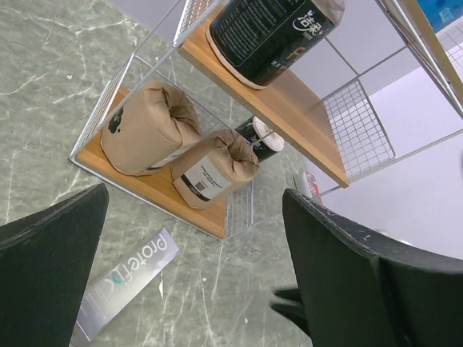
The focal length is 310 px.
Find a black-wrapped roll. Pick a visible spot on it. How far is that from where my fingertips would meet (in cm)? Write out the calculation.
Where the fingertips would meet: pixel (193, 194), depth ≈ 14.9 cm
Black-wrapped roll: pixel (252, 129), depth ≈ 68.3 cm
Forward = object depth − fingertip depth = 68.3 − 14.9 = 53.4 cm
Right of the fingertips ≈ 10.7 cm
Down from the fingertips ≈ -7.8 cm
Total distance = √(forward² + right² + down²) = √(53.4² + 10.7² + (-7.8)²) = 55.0 cm
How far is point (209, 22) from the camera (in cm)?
36.8
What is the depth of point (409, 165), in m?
0.854
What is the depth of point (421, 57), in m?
0.319
